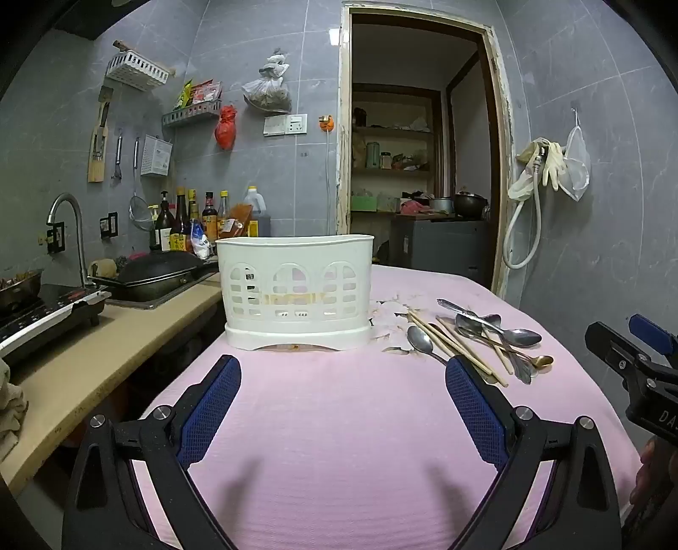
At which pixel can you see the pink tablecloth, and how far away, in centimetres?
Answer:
(339, 423), 18.5 cm
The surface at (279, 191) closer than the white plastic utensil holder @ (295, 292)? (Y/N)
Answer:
N
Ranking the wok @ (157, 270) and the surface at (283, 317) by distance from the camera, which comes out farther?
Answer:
The wok @ (157, 270)
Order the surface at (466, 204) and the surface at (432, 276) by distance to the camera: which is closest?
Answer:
The surface at (432, 276)
